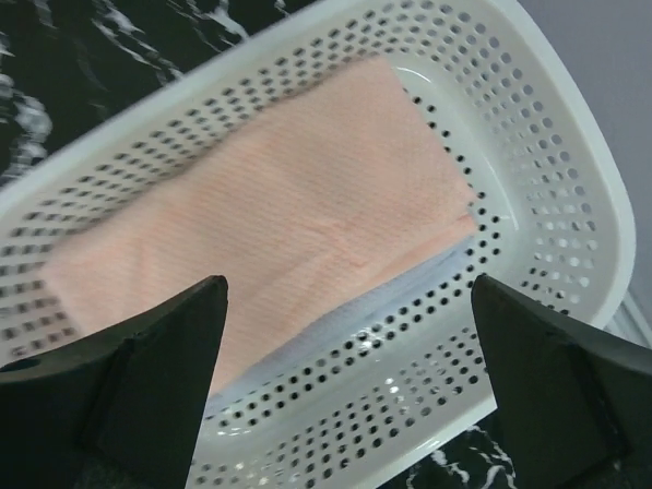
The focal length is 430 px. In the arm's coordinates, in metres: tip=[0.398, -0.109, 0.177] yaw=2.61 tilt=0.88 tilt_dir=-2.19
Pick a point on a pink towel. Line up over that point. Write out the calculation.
Pink towel: pixel (335, 191)
Where the gripper would land: (332, 262)
Gap right in the image: about 0.003 m
Gap up in the image: about 0.046 m
Image right, in the arm's axes = (cos(yaw), sin(yaw)) = (cos(2.61), sin(2.61)) = (-0.862, 0.507)
Image up, in the arm's axes = (-sin(yaw), cos(yaw)) = (-0.507, -0.862)
Move = gap right * image right + gap up * image up = 0.003 * (-0.862, 0.507) + 0.046 * (-0.507, -0.862) = (-0.026, -0.038) m
New position = tip + move = (0.398, -0.109) + (-0.026, -0.038) = (0.372, -0.147) m
Length of the move = sqrt((-0.026)^2 + (-0.038)^2) = 0.046 m
Lined up before the move (within 0.02 m)? 0.046 >= 0.02, so no
